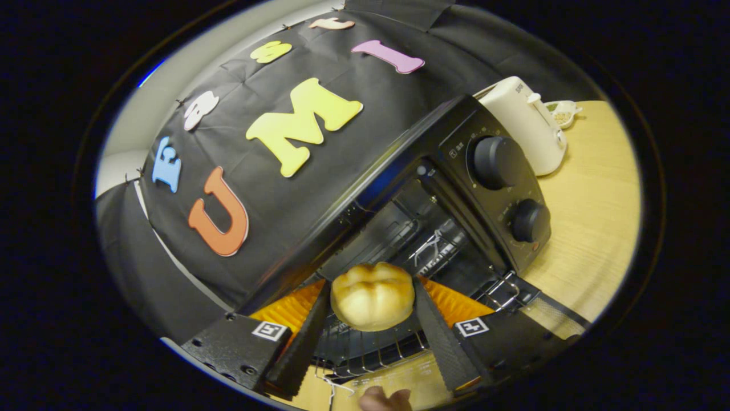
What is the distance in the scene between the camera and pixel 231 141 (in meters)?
0.50

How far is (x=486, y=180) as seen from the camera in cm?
9.4

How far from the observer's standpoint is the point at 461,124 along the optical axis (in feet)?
0.28

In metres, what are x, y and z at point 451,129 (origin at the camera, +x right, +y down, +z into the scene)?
(0.045, -0.053, 0.086)

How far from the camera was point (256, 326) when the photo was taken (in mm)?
60

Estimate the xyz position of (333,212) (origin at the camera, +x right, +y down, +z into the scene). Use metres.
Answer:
(-0.018, -0.001, 0.092)

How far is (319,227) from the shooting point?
0.09 m

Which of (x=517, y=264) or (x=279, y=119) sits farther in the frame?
(x=279, y=119)

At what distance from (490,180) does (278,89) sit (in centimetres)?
76.5

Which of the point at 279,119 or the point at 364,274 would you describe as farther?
the point at 279,119

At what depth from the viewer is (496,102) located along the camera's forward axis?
0.15 meters

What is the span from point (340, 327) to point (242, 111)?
2.717 ft

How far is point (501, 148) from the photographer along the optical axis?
8.0 cm

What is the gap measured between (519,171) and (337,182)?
462mm

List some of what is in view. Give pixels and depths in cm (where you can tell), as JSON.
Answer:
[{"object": "white pop-up toaster", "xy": [527, 122]}, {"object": "wooden table", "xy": [593, 217]}, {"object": "pale yellow bun", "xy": [373, 297], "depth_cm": 11.2}, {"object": "small white dish", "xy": [564, 111]}, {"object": "black toaster oven", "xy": [456, 148], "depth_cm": 8.9}]

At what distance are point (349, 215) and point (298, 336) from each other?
0.08m

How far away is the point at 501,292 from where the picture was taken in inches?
5.22

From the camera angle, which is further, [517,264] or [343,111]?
[343,111]
